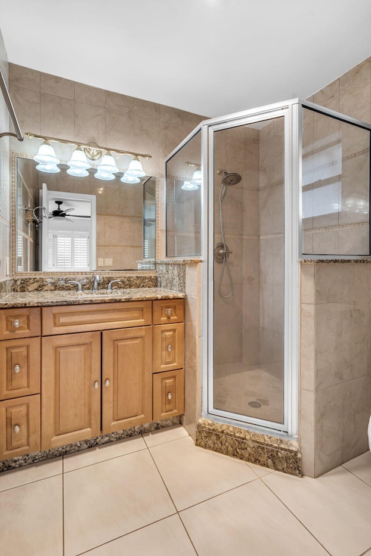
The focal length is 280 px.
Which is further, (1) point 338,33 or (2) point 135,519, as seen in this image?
(1) point 338,33

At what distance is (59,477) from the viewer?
1.49m

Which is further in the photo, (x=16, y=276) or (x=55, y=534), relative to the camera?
(x=16, y=276)

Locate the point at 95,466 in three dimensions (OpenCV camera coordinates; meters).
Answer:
(-0.50, 1.05, 1.57)

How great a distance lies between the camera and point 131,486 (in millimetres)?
1425

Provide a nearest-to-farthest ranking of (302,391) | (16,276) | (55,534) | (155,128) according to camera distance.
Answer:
(55,534)
(302,391)
(16,276)
(155,128)

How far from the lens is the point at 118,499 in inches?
53.0

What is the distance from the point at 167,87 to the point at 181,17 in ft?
2.04

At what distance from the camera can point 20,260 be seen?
2.02 metres

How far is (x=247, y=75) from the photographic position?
210 cm

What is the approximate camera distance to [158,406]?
186 cm

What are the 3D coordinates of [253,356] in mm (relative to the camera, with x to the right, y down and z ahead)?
(421, 486, 1749)

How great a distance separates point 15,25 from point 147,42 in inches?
30.6

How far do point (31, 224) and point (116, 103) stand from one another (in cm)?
120

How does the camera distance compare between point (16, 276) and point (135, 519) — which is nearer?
point (135, 519)

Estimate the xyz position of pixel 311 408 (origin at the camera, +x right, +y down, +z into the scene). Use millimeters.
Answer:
(659, 683, 1465)

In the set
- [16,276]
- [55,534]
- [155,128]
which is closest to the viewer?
[55,534]

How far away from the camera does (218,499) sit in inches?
52.8

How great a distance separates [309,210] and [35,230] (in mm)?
1859

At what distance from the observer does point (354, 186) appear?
1.82 metres

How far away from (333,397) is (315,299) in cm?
56

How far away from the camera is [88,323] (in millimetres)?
1676

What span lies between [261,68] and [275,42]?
0.24 m
